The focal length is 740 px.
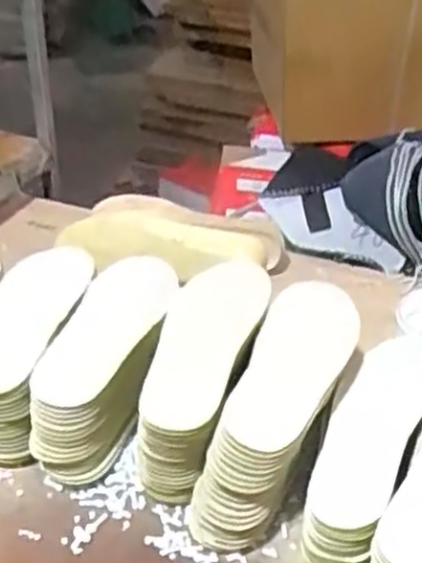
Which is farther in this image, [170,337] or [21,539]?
[170,337]

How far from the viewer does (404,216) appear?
1.01 m

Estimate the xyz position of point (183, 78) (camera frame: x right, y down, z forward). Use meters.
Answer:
(-0.087, -0.669, 2.690)

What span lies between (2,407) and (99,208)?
37.5 centimetres

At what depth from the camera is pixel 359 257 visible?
3.407 ft

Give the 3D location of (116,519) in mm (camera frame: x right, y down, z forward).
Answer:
(-90, 223, 673)

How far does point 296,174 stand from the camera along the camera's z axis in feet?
3.62

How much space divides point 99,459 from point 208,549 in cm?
14.0

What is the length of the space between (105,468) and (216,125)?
2.14 meters

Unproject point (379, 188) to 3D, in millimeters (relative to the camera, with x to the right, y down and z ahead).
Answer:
(231, -124, 1030)

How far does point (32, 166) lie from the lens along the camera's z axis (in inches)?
46.89

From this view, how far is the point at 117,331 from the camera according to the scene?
2.385 ft

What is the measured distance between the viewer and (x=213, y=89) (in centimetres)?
258.7

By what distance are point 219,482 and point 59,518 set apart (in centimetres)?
17.9

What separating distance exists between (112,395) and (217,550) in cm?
17.3

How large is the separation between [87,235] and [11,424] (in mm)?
322

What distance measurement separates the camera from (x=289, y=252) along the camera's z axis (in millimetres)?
1046

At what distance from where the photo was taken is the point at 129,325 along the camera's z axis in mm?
735

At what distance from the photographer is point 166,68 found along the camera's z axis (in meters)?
2.74
